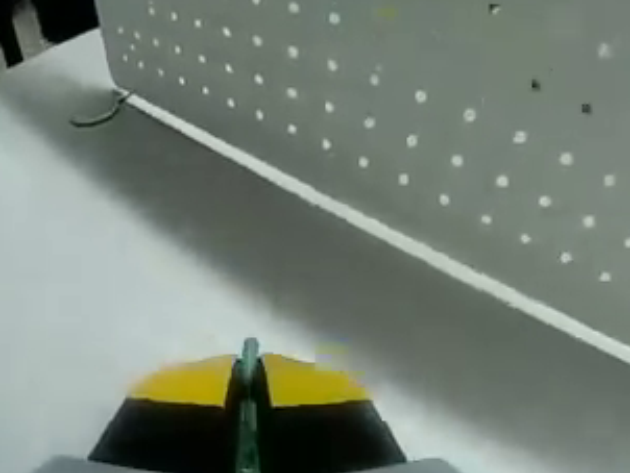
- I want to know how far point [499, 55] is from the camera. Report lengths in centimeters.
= 16.6
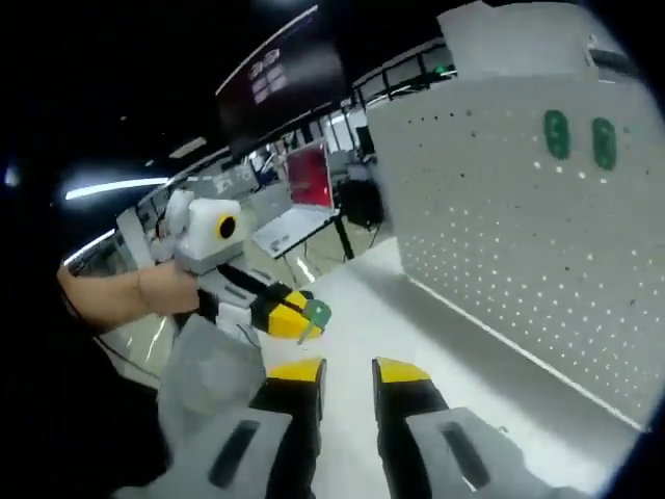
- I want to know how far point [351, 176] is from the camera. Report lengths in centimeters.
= 302.5
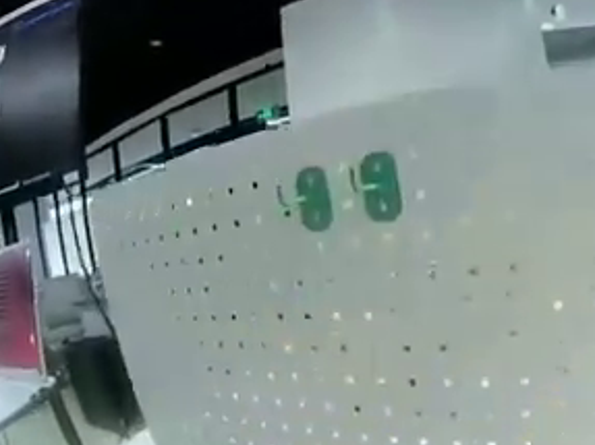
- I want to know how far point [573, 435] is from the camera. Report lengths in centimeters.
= 22.3
